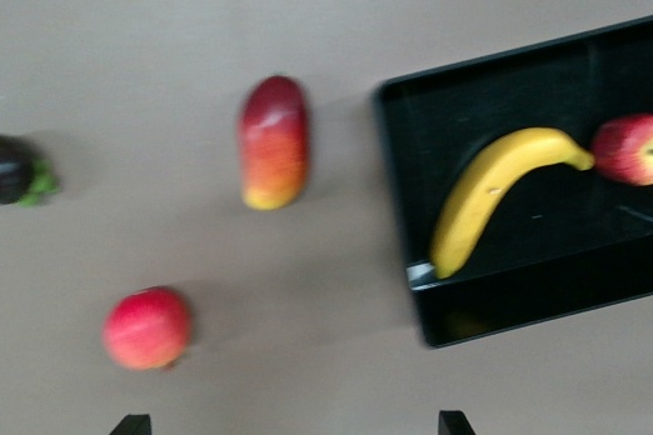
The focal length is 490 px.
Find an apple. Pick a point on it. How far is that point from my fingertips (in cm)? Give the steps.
Where the fingertips would meet: pixel (298, 423), depth ≈ 16.4 cm
Apple: pixel (638, 148), depth ≈ 43.4 cm
Forward = object depth - fingertip depth = 43.4 - 16.4 = 27.0 cm
Right of the fingertips ≈ 29.0 cm
Down from the fingertips ≈ -14.6 cm
Total distance = √(forward² + right² + down²) = √(27.0² + 29.0² + (-14.6)²) = 42.2 cm
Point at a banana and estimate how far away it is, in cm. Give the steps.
Pixel: (523, 150)
Edge pixels: (431, 239), (567, 135)
Size in pixels = √((567 - 431)² + (239 - 135)²) = 171 px
Real size ≈ 16.3 cm
Depth = focal length · real size / size in pixels = 490 · 16.3 / 171 = 46.7 cm
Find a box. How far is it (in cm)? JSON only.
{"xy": [573, 241], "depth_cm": 52.9}
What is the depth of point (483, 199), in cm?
46.5
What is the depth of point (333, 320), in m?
0.540
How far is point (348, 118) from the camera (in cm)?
46.9
